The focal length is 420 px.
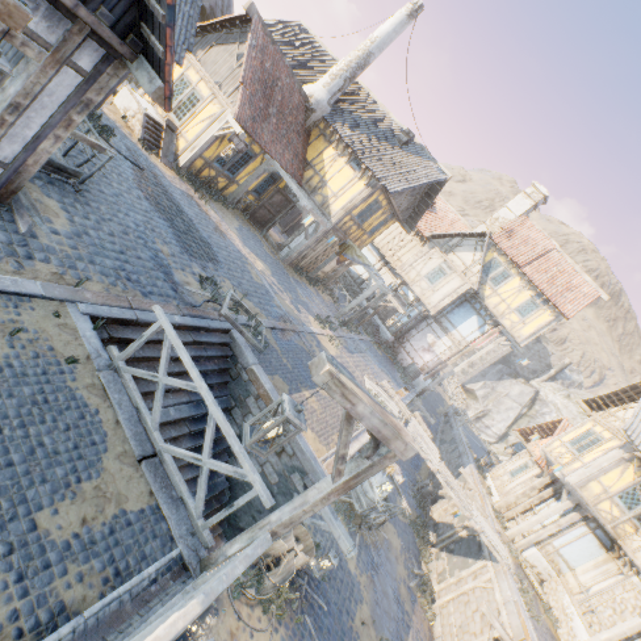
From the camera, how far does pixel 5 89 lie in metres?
4.94

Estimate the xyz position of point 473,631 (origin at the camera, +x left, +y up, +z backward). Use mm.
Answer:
(-5259, -10790, -15602)

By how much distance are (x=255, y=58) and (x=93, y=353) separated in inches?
530

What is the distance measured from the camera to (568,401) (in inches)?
2342

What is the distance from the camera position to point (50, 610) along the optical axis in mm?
3499

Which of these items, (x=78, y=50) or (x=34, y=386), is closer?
(x=34, y=386)

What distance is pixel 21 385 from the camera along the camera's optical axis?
14.8 ft

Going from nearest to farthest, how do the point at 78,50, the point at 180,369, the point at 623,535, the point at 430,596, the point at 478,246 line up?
the point at 78,50
the point at 180,369
the point at 430,596
the point at 623,535
the point at 478,246

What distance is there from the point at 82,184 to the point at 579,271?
96.7ft

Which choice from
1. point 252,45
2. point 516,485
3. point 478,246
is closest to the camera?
point 252,45

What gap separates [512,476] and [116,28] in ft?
96.3

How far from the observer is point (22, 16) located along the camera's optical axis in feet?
10.0

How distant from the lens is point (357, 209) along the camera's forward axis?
2030 centimetres

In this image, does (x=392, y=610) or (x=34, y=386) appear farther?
(x=392, y=610)

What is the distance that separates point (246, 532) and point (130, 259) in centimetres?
582

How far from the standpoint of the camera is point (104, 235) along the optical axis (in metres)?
7.99

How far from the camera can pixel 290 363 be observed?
12.3 metres

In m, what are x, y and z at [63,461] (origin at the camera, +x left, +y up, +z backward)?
(2.76, -1.51, -4.39)

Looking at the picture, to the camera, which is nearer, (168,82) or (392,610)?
(168,82)

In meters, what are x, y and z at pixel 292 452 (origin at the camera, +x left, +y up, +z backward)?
(0.68, -2.97, -9.64)

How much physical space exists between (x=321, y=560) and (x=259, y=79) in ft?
51.4

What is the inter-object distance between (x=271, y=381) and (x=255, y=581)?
4.70 m

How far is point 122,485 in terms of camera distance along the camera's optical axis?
485cm
